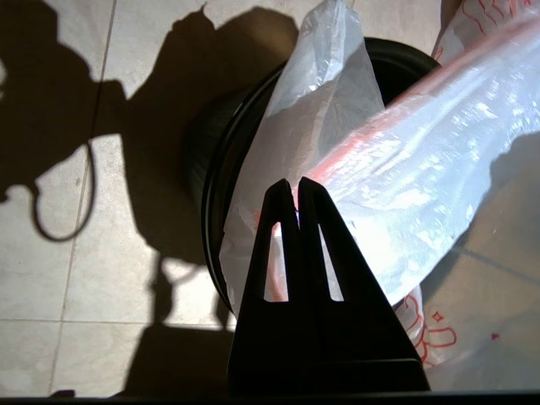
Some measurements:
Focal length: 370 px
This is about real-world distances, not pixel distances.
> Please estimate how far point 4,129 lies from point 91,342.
304 millimetres
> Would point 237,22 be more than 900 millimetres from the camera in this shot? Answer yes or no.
No
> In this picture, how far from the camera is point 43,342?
488 millimetres
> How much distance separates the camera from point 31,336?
481 millimetres
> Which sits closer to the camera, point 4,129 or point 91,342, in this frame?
Point 4,129
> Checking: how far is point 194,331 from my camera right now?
575 millimetres
